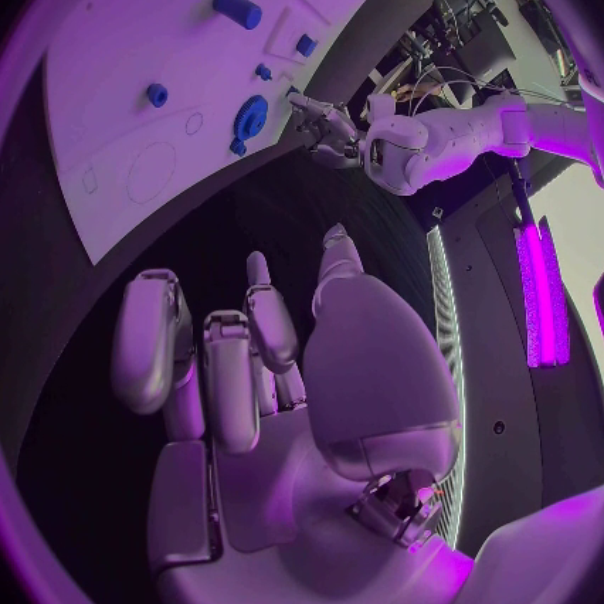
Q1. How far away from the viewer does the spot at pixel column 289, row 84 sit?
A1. about 24 cm

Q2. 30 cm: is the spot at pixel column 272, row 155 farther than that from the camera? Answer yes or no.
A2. yes

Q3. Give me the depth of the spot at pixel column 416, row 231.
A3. about 194 cm

